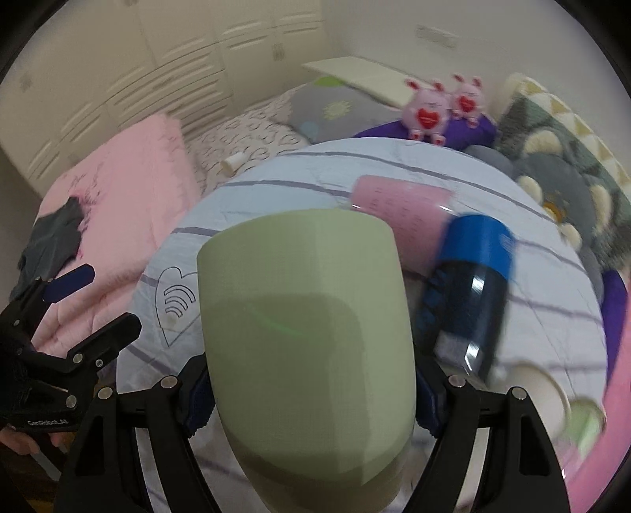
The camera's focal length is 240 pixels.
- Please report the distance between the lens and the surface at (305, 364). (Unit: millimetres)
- 64 millimetres, roughly.
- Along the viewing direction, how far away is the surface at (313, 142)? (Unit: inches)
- It's about 35.9 inches away.
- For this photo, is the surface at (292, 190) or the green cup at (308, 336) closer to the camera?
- The green cup at (308, 336).
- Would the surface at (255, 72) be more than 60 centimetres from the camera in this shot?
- Yep
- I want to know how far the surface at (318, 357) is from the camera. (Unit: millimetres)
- I'd say 64 millimetres.
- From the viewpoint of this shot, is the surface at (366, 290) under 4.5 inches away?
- Yep
